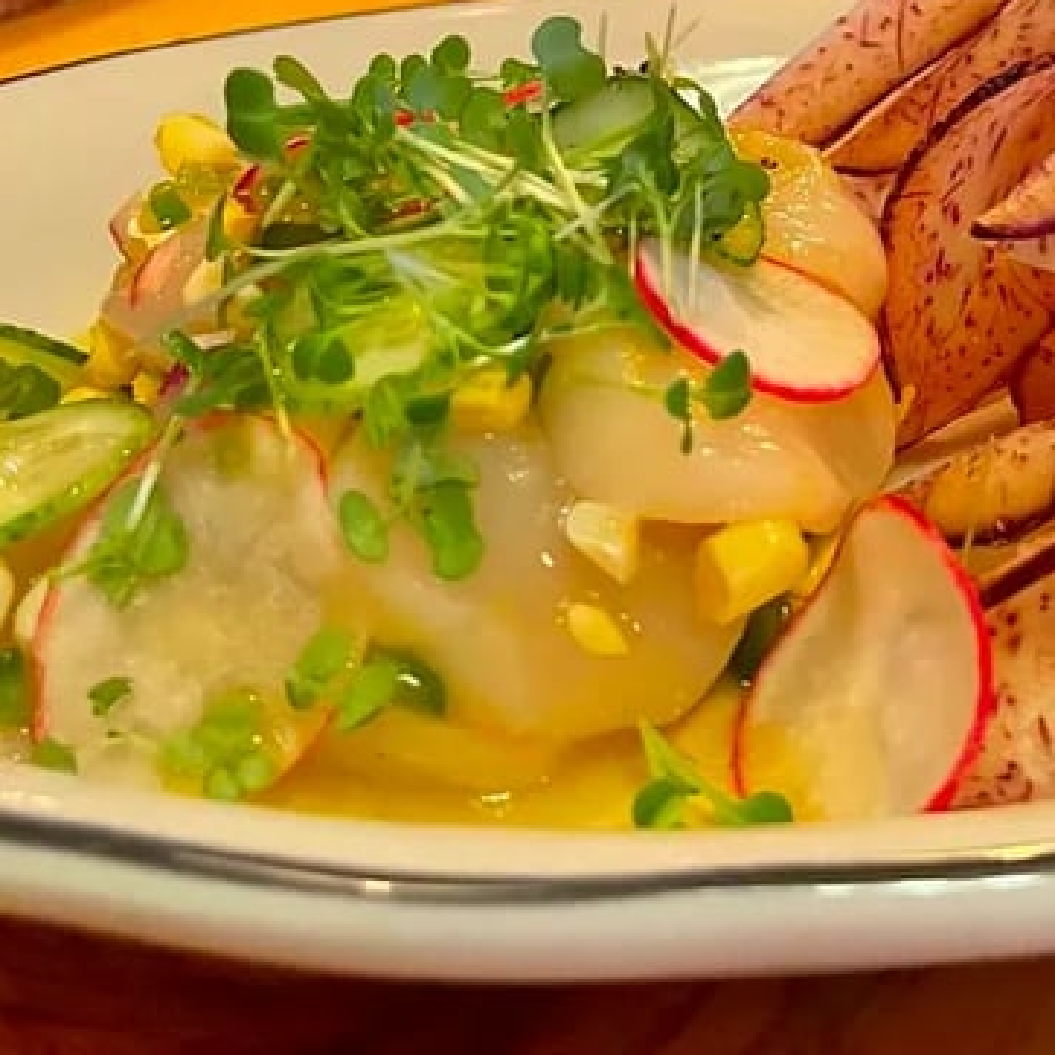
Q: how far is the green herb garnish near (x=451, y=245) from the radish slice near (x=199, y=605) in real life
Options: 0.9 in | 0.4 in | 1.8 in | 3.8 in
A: 1.8 in
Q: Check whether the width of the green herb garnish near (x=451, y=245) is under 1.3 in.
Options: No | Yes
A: No
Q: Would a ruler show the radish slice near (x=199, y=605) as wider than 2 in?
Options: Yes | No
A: No
